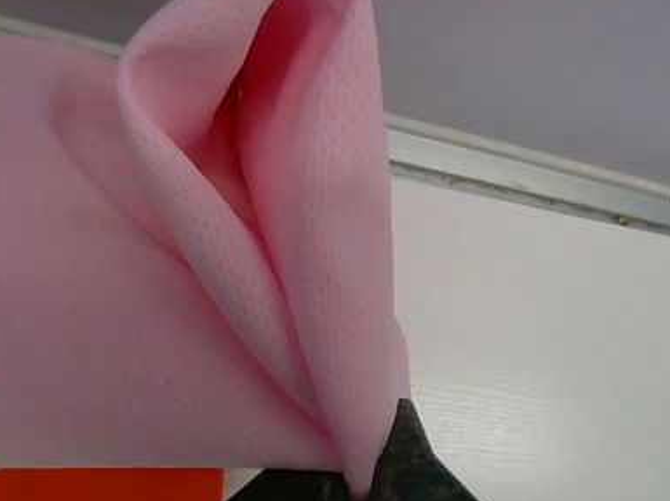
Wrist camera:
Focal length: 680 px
Which is further into the scene, pixel (359, 16) or pixel (46, 138)?

That's pixel (46, 138).

Compute the norm of the vector from pixel (449, 251) to pixel (359, 16). (in centimetres)

Just about 32 centimeters.

By what amount is pixel (449, 251) deeper than pixel (319, 439)? (in centimetres)

Looks like 32 centimeters.

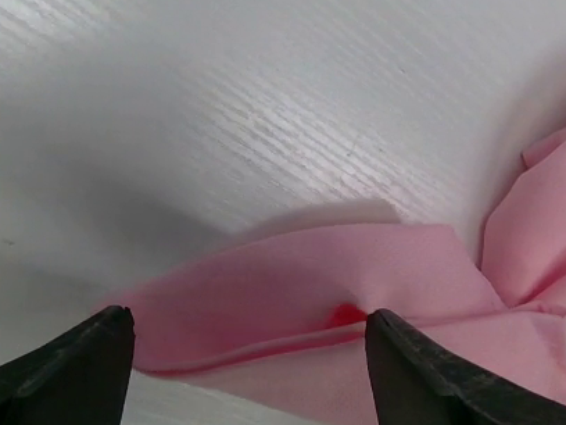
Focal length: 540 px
Which is further into the scene, pixel (351, 9) or pixel (52, 356)?

That's pixel (351, 9).

Compute the norm of the vector from pixel (90, 156) to pixel (297, 81). (in centimetres)

Just about 6 centimeters.

